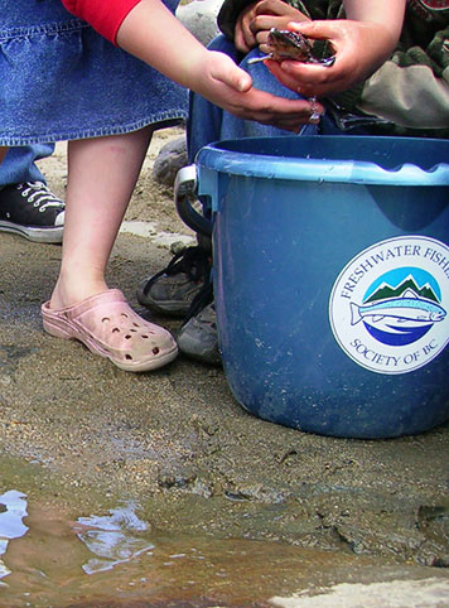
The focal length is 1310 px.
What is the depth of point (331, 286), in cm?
137.1
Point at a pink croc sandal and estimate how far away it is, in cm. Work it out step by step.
Position in the image: (112, 332)
Endpoints: (42, 305), (175, 355)
Span in the image = sqrt((175 - 42)^2 + (355 - 305)^2) = 142 px
Actual span ≈ 17.2 cm
Depth = focal length * actual span / span in the image = 1310 * 17.2 / 142 = 158.7 cm
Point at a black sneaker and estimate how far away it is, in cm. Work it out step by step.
Position in the image: (201, 329)
Endpoints: (201, 361), (204, 284)
Span in the image = sqrt((204 - 201)^2 + (361 - 284)^2) = 77 px
Actual span ≈ 9.5 cm
Depth = focal length * actual span / span in the image = 1310 * 9.5 / 77 = 161.6 cm
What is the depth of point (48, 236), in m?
2.115
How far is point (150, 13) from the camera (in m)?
1.464
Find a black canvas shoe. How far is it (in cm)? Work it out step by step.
Position in the image: (177, 283)
Endpoints: (148, 308), (209, 254)
Span in the image = sqrt((209 - 148)^2 + (308 - 254)^2) = 81 px
Actual span ≈ 11.2 cm
Depth = focal length * actual span / span in the image = 1310 * 11.2 / 81 = 181.1 cm
